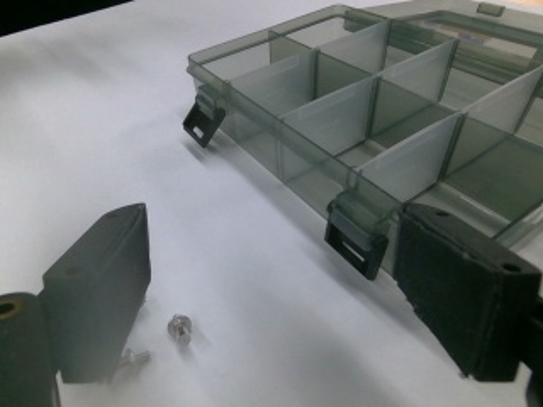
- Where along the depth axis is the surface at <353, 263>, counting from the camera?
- Somewhere near 0.152 m.
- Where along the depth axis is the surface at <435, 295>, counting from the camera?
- Somewhere near 0.084 m.
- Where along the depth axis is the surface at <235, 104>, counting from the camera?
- Somewhere near 0.195 m.
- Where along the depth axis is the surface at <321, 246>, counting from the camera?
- Somewhere near 0.169 m.
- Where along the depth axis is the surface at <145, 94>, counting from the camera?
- Somewhere near 0.282 m.
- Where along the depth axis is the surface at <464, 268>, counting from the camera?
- Somewhere near 0.075 m.
